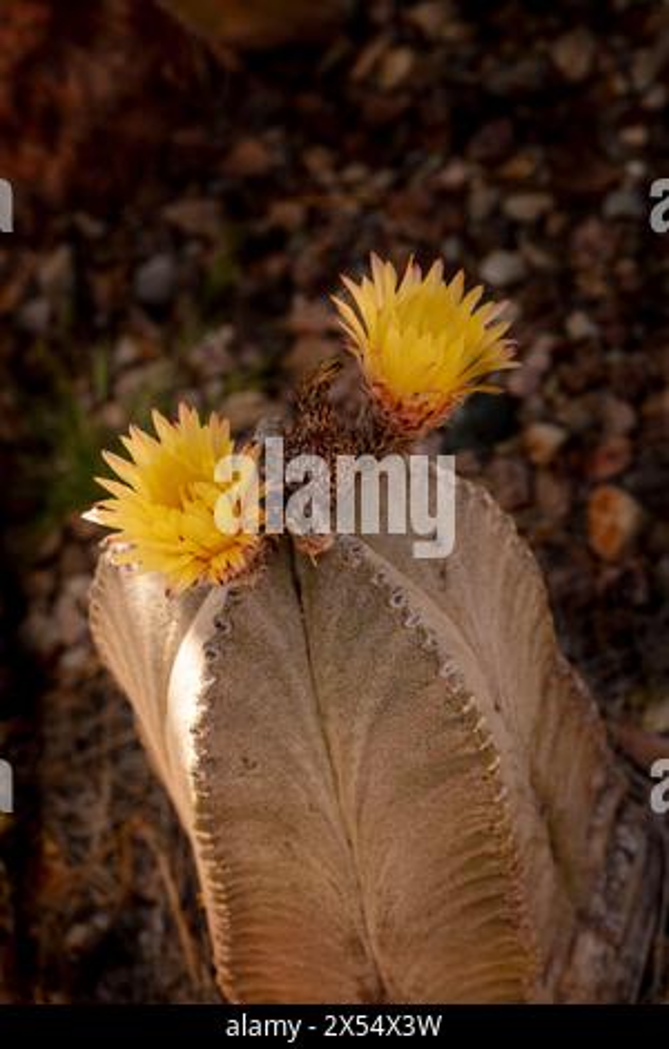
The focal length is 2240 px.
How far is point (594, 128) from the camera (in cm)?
93.5
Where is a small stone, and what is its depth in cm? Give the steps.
Location: (612, 521)
Endpoints: (609, 559), (614, 485)
Size in pixels = sqrt((614 - 609)**2 + (559 - 485)**2) = 74 px
True size ~ 2.7 cm
Distance from the camera = focal length * true size / size in pixels = 2240 * 2.7 / 74 = 81.7 cm
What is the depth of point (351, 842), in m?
0.600
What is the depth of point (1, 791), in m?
0.787
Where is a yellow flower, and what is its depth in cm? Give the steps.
Location: (179, 503)
Endpoints: (154, 411), (212, 581)
Size in pixels = sqrt((212 - 154)**2 + (581 - 411)**2) = 180 px
True size ~ 4.2 cm
Distance from the camera = focal length * true size / size in pixels = 2240 * 4.2 / 180 = 52.3 cm
